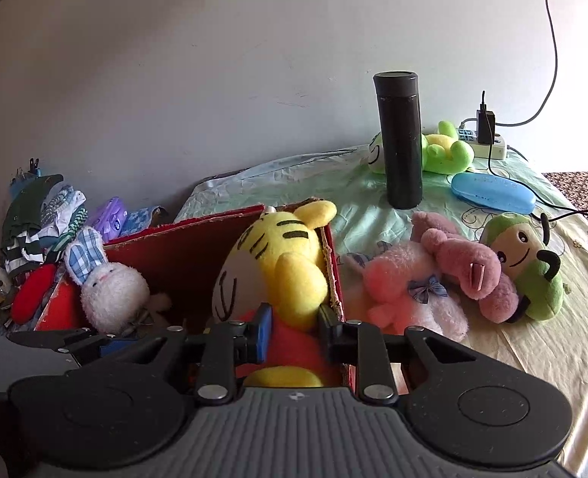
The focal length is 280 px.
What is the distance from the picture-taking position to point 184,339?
0.08 meters

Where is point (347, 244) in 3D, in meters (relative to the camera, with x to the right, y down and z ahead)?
(0.074, 0.007, 0.388)

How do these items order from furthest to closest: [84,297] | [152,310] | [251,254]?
[152,310]
[84,297]
[251,254]

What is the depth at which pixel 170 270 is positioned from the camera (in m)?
0.29

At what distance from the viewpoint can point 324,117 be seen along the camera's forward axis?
599 mm

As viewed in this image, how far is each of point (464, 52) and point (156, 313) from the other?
2.536 ft

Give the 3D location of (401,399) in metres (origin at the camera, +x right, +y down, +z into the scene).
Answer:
(0.024, 0.037, 0.054)

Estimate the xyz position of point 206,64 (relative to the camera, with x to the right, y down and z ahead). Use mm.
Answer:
(-195, -385, 521)

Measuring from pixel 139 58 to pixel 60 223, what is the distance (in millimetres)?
444

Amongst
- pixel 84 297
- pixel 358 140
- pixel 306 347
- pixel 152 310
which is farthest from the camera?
pixel 358 140

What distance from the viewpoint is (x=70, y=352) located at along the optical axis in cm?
11.6

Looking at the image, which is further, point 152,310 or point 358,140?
point 358,140

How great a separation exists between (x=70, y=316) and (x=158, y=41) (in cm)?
58.7

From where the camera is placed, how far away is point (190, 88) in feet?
1.82

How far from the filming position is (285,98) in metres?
0.57

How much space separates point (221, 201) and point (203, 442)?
0.55 m

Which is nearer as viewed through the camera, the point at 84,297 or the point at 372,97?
the point at 84,297

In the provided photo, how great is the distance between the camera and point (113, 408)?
4.3 centimetres

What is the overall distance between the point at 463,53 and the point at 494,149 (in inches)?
9.55

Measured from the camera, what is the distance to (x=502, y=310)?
0.21 metres

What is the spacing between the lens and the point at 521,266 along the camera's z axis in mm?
222

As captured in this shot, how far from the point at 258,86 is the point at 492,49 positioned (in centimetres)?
57.9

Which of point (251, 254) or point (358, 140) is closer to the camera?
point (251, 254)
